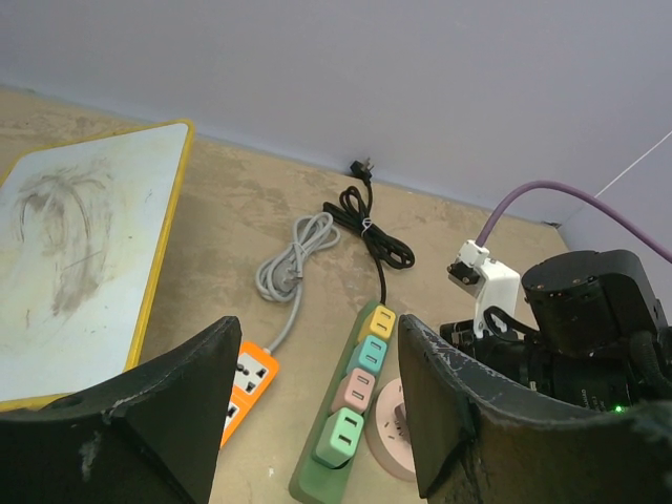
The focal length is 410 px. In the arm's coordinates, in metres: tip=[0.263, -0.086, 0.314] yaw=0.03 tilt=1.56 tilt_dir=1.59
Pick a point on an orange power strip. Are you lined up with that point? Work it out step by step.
Orange power strip: at (257, 368)
Going straight down, the gripper lands at: (196, 494)
Error right in the image ≈ 0.032 m
Error up in the image ≈ 0.112 m
Image right, in the arm's axes = (cos(yaw), sin(yaw)) = (cos(0.03), sin(0.03)) = (1.000, 0.030)
Image up, in the arm's axes = (-sin(yaw), cos(yaw)) = (-0.030, 1.000)
Move = error right × image right + error up × image up = 0.032 × (1.000, 0.030) + 0.112 × (-0.030, 1.000) = (0.029, 0.113) m
Goal = tip + move = (0.263, -0.086) + (0.029, 0.113) = (0.292, 0.027) m
Distance to move = √(0.029² + 0.113²) = 0.117 m
Lined up (within 0.02 m)? 0.117 ≥ 0.02, so no
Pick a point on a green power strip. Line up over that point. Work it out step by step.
Green power strip: at (316, 483)
Going straight down, the gripper lands at: (196, 494)
Error right in the image ≈ 0.101 m
Error up in the image ≈ 0.011 m
Image right, in the arm's axes = (cos(yaw), sin(yaw)) = (cos(0.03), sin(0.03)) = (1.000, 0.030)
Image up, in the arm's axes = (-sin(yaw), cos(yaw)) = (-0.030, 1.000)
Move = error right × image right + error up × image up = 0.101 × (1.000, 0.030) + 0.011 × (-0.030, 1.000) = (0.101, 0.014) m
Goal = tip + move = (0.263, -0.086) + (0.101, 0.014) = (0.364, -0.072) m
Distance to move = √(0.101² + 0.014²) = 0.102 m
Lined up already (within 0.02 m)? 0.102 ≥ 0.02, so no
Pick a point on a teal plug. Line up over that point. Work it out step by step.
Teal plug: at (368, 357)
Going straight down, the gripper lands at: (196, 494)
Error right in the image ≈ 0.137 m
Error up in the image ≈ 0.123 m
Image right, in the arm's axes = (cos(yaw), sin(yaw)) = (cos(0.03), sin(0.03)) = (1.000, 0.030)
Image up, in the arm's axes = (-sin(yaw), cos(yaw)) = (-0.030, 1.000)
Move = error right × image right + error up × image up = 0.137 × (1.000, 0.030) + 0.123 × (-0.030, 1.000) = (0.133, 0.127) m
Goal = tip + move = (0.263, -0.086) + (0.133, 0.127) = (0.396, 0.041) m
Distance to move = √(0.133² + 0.127²) = 0.184 m
Lined up already (within 0.02 m)? 0.184 ≥ 0.02, so no
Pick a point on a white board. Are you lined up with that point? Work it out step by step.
White board: at (85, 207)
Going straight down, the gripper lands at: (196, 494)
Error right in the image ≈ -0.161 m
Error up in the image ≈ 0.207 m
Image right, in the arm's axes = (cos(yaw), sin(yaw)) = (cos(0.03), sin(0.03)) = (1.000, 0.030)
Image up, in the arm's axes = (-sin(yaw), cos(yaw)) = (-0.030, 1.000)
Move = error right × image right + error up × image up = -0.161 × (1.000, 0.030) + 0.207 × (-0.030, 1.000) = (-0.167, 0.202) m
Goal = tip + move = (0.263, -0.086) + (-0.167, 0.202) = (0.096, 0.116) m
Distance to move = √((-0.167)² + 0.202²) = 0.262 m
Lined up (within 0.02 m)? 0.262 ≥ 0.02, so no
